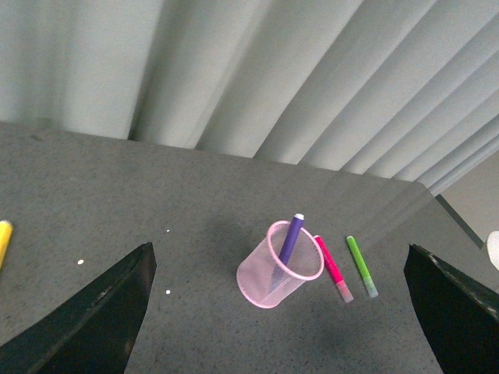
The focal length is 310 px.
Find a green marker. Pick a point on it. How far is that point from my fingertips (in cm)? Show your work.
Where the fingertips would meet: at (276, 257), depth ≈ 10.2 cm
Green marker: at (354, 248), depth ≈ 63.5 cm
Forward = object depth - fingertip depth = 63.5 - 10.2 = 53.3 cm
Right of the fingertips ≈ 20.6 cm
Down from the fingertips ≈ 9.6 cm
Total distance = √(forward² + right² + down²) = √(53.3² + 20.6² + 9.6²) = 57.9 cm
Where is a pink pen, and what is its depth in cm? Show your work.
Position in the image: (330, 262)
Edge pixels: (316, 235), (349, 301)
Size in the image = √((349 - 316)² + (301 - 235)²) = 74 px
True size ≈ 12.9 cm
Depth = focal length × true size / size in the image = 310 × 12.9 / 74 = 54.0 cm
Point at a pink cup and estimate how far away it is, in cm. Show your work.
Position in the image: (266, 280)
Edge pixels: (240, 288), (313, 238)
Size in the image = √((313 - 240)² + (288 - 238)²) = 88 px
True size ≈ 12.4 cm
Depth = focal length × true size / size in the image = 310 × 12.4 / 88 = 43.7 cm
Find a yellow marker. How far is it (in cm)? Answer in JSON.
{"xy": [5, 226], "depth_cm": 32.4}
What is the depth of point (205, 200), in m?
0.521
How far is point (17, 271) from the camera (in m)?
0.312
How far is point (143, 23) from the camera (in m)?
0.386
